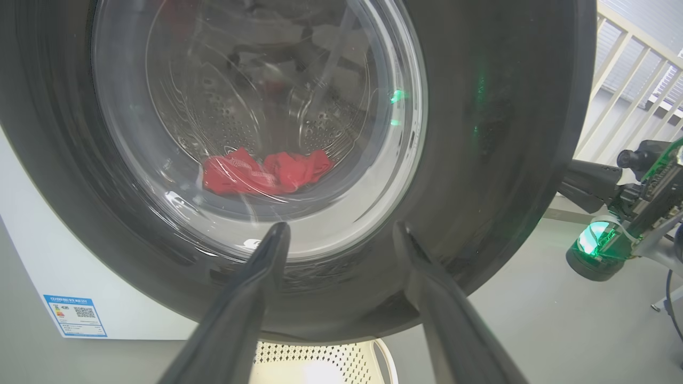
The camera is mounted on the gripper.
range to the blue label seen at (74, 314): 384 mm
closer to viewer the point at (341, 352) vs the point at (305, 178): The point at (305, 178)
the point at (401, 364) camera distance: 538 mm
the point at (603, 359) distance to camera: 663 mm
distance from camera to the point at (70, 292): 361 mm
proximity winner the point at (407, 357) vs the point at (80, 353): The point at (80, 353)
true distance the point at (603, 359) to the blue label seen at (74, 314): 1214 mm
